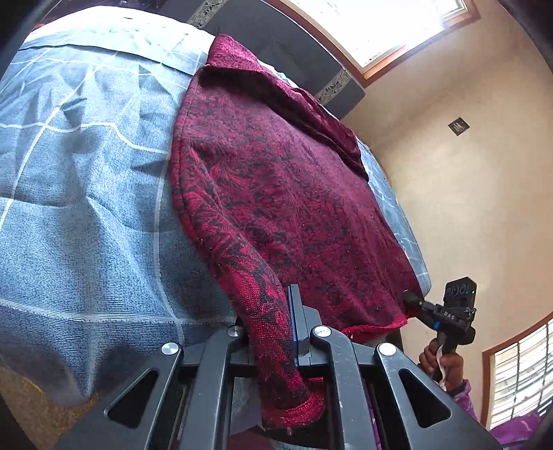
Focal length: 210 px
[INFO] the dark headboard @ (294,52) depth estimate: 0.997 meters
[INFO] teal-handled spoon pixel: Not found
